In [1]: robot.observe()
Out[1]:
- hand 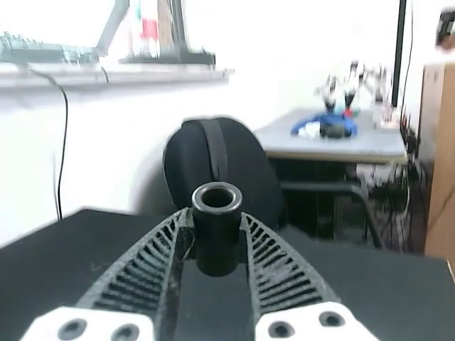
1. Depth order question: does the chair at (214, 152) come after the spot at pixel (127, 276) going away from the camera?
yes
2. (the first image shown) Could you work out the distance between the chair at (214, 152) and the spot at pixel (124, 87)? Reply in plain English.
That's roughly 0.258 metres.
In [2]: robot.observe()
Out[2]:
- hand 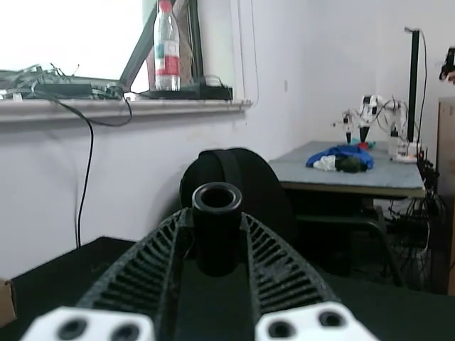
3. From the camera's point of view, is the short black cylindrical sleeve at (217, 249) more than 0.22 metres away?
no
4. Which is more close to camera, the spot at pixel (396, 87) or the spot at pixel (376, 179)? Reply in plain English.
The nearer one is the spot at pixel (376, 179).
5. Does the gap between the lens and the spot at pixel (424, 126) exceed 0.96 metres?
yes
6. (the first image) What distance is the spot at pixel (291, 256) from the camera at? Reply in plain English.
The depth is 0.103 metres.
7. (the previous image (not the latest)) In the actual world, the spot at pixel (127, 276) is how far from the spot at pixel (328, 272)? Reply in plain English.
Just about 0.324 metres.
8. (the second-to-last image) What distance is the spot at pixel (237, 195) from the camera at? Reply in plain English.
0.128 metres or so.
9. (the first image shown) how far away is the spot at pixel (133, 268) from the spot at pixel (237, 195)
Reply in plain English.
They're about 0.048 metres apart.
